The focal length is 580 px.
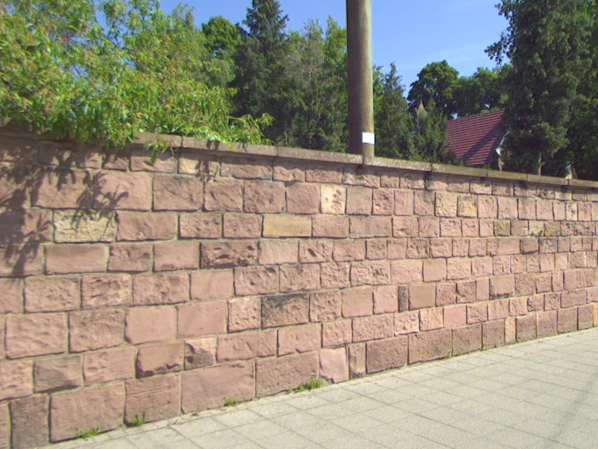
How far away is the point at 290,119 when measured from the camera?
25.8 m

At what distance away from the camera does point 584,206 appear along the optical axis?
294 inches

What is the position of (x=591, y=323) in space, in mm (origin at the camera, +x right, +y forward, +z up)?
(3929, 7461, -1292)

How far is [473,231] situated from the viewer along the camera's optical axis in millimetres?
6188

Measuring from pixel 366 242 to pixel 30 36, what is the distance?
3.00 meters

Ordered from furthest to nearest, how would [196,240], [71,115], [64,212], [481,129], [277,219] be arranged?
1. [481,129]
2. [277,219]
3. [196,240]
4. [64,212]
5. [71,115]

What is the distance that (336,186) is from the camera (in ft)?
16.8

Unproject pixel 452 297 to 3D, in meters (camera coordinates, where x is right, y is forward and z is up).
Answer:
(1.61, 5.97, -0.73)

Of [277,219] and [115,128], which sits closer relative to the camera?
[115,128]

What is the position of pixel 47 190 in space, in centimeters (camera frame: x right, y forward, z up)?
(-155, 385, 20)

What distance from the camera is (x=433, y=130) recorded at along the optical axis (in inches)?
1128

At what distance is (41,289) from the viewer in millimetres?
3841

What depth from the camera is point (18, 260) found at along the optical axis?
3.76 meters

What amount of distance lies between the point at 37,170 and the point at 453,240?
3906mm

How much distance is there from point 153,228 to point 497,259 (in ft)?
13.0

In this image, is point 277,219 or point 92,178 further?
point 277,219

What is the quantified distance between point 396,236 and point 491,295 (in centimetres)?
159

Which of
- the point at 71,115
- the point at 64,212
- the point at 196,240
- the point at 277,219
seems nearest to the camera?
the point at 71,115

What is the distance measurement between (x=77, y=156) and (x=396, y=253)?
2.91 metres

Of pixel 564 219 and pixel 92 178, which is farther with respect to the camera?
pixel 564 219

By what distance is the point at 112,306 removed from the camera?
4060 mm

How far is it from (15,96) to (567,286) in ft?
21.0

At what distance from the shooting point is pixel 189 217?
4.37 m
